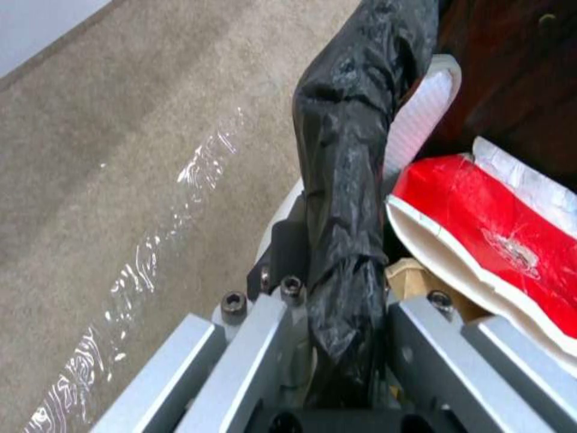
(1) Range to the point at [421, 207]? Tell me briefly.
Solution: That's 17.6 cm.
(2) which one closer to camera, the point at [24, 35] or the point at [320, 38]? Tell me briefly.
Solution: the point at [24, 35]
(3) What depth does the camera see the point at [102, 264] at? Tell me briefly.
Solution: It's about 35.9 cm away.
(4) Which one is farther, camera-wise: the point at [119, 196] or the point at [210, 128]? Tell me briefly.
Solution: I think the point at [210, 128].
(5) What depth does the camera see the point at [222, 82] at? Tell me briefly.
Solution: I'd say 48.8 cm.
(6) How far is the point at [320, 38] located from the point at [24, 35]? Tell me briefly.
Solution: About 46.3 cm apart.
